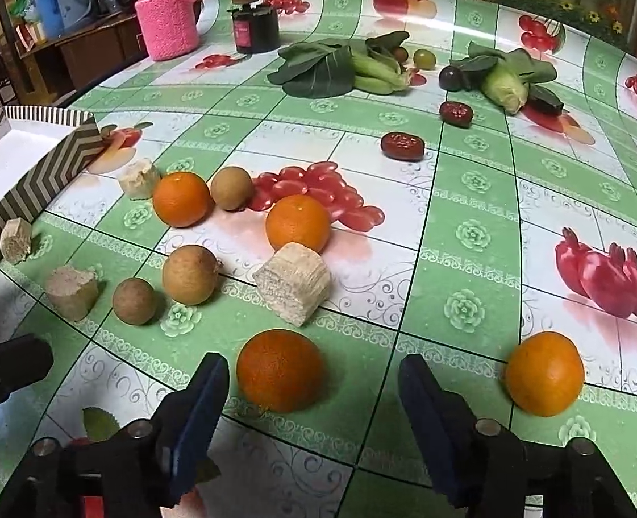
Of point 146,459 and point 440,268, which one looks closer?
point 146,459

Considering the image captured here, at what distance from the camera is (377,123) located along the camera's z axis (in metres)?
0.250

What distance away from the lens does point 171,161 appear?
0.230m

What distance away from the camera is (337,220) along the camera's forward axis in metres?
0.186

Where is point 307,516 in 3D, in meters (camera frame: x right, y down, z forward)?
(-0.004, 0.090, 0.099)

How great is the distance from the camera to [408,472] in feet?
0.354

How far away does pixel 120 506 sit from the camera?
1.78 inches

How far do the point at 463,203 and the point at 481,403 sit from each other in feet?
0.384

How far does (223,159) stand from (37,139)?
24.8 cm

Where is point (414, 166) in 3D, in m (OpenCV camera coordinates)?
(0.062, -0.059, 0.214)

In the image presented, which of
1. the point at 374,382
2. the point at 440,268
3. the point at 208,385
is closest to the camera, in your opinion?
the point at 208,385

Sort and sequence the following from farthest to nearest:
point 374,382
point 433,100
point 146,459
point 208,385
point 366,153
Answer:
point 433,100
point 366,153
point 374,382
point 208,385
point 146,459

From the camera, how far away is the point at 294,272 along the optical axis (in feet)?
0.440

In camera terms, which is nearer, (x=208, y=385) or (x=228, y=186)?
(x=208, y=385)

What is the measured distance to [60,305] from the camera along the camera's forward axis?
0.141 metres

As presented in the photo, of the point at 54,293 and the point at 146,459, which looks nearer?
the point at 146,459

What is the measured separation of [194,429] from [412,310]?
10.7cm

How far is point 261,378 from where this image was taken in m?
0.109

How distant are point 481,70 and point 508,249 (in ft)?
0.667

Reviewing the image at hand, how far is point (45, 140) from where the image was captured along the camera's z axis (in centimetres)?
26.4

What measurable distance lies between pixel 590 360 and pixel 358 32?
18.32 inches

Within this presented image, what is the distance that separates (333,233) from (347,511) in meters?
0.130

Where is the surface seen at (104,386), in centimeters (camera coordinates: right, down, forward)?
(-9.6, 5.6, 12.8)
